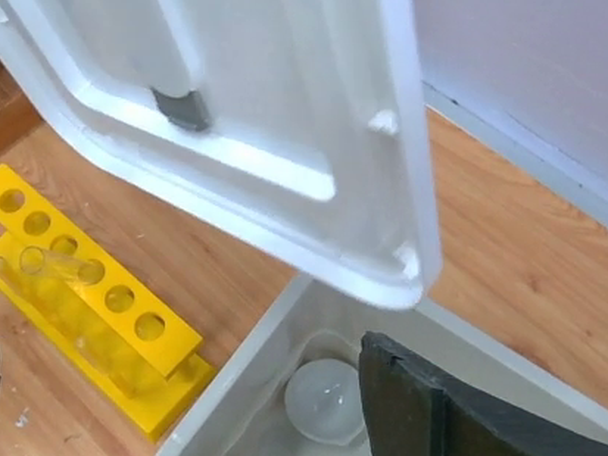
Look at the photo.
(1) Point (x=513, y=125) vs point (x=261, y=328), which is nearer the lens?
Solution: Point (x=261, y=328).
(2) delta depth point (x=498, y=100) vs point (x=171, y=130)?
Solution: 392 mm.
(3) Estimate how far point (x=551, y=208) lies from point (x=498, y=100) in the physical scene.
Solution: 112 mm.
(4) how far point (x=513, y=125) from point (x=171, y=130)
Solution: 470 mm.
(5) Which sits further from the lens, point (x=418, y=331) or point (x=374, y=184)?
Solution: Point (x=418, y=331).
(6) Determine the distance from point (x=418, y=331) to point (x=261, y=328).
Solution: 104 mm.
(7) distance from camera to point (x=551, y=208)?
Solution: 611 mm.
